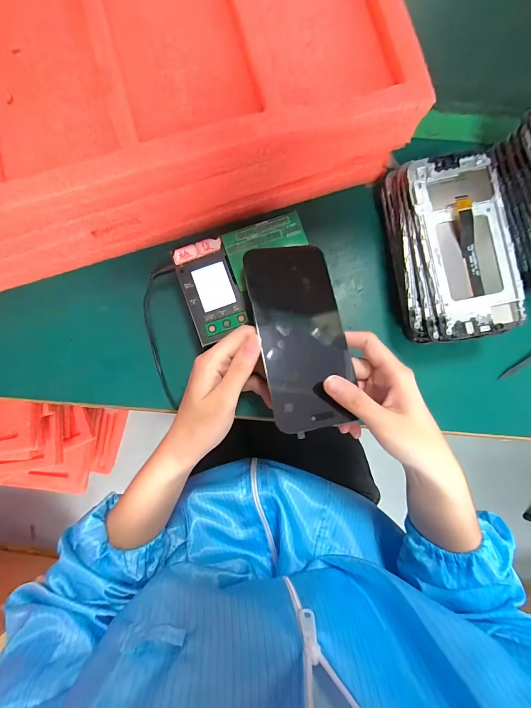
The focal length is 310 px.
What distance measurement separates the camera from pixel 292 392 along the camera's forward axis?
0.813 feet

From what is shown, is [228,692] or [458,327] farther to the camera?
[458,327]

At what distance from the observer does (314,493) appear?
37.9 cm

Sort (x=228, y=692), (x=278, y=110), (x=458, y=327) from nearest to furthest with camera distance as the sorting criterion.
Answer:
(x=228, y=692)
(x=278, y=110)
(x=458, y=327)

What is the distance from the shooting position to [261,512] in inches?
13.80

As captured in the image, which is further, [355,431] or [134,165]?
[355,431]

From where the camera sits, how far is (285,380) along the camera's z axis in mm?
249

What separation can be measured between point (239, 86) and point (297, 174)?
83 mm

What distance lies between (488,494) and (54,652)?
1.38 metres

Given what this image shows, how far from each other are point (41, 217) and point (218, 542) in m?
0.35

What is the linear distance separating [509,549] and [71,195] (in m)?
0.47

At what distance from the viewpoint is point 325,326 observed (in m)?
0.27

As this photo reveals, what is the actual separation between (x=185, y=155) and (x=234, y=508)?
1.143 ft

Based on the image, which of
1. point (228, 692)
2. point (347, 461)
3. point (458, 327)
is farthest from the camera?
point (347, 461)

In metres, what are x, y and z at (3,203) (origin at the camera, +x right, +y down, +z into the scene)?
(-0.182, -0.104, 0.216)

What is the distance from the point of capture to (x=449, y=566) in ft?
0.97

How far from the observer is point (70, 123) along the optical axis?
0.23 metres

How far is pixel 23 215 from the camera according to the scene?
0.739 feet

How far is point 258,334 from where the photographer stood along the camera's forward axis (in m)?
0.26

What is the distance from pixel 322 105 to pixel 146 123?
0.13 metres

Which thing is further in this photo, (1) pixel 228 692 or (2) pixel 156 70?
(2) pixel 156 70

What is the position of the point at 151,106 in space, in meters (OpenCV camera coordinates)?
(-0.083, -0.180, 0.231)

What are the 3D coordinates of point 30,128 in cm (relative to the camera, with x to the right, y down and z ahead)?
(-17.6, -16.8, 23.4)
